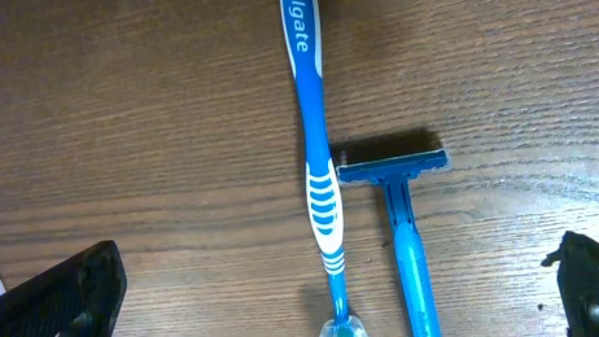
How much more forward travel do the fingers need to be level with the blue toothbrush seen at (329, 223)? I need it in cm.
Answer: Looks like 5.7 cm.
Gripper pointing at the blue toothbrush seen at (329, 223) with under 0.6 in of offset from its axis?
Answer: no
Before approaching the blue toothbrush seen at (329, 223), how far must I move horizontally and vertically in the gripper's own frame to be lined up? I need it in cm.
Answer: It's 0.2 cm right and 3.6 cm down.
